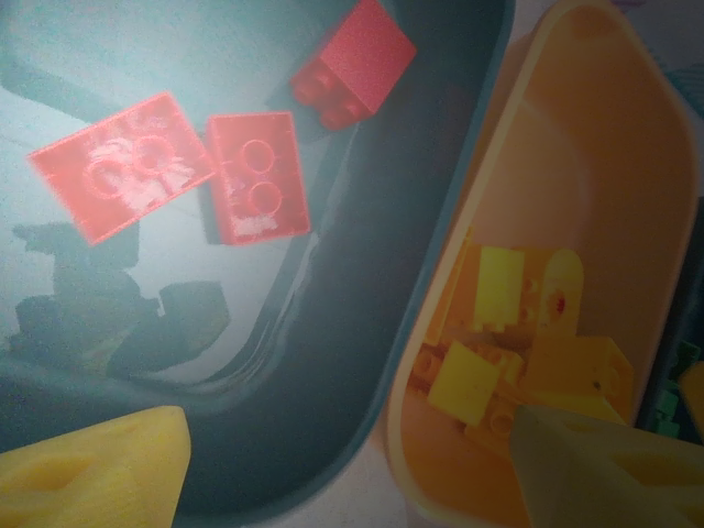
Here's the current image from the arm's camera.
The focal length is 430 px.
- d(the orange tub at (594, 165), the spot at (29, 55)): 11.9 inches
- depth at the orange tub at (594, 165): 11.0 inches
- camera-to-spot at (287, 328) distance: 7.6 inches
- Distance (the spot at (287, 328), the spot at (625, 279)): 8.3 inches
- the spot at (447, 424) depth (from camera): 9.4 inches
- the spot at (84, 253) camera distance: 6.1 inches
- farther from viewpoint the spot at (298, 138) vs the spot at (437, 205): the spot at (298, 138)
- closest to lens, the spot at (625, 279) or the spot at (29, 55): the spot at (29, 55)
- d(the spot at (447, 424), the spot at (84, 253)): 7.7 inches
